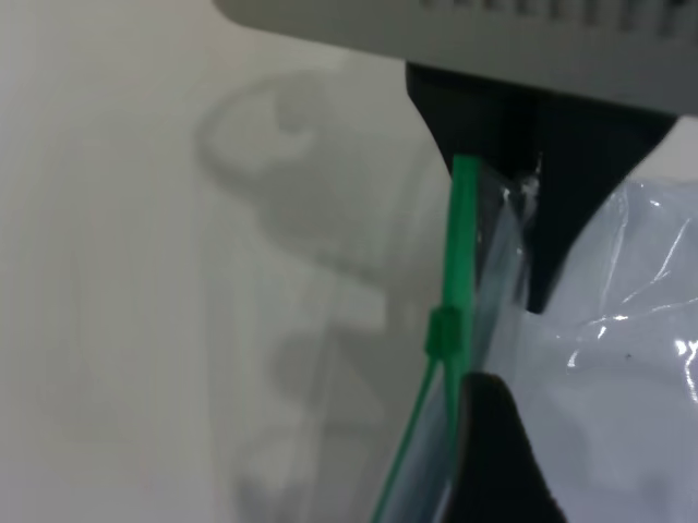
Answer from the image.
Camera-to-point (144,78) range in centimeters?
30.1

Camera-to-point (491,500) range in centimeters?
8.5

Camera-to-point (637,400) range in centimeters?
25.5

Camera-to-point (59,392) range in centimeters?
26.8

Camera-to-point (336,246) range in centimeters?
28.1

